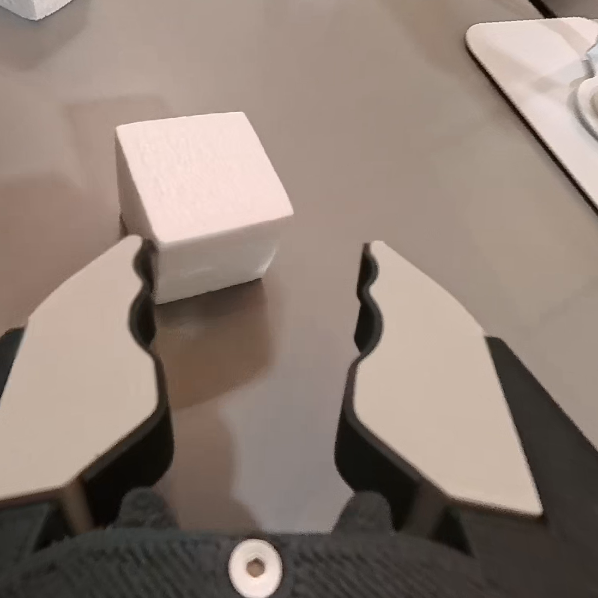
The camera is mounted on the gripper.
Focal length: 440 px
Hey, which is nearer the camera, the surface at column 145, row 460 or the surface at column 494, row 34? The surface at column 145, row 460.
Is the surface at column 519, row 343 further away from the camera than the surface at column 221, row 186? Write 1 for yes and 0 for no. 1
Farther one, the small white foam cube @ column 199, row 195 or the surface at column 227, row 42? The surface at column 227, row 42.
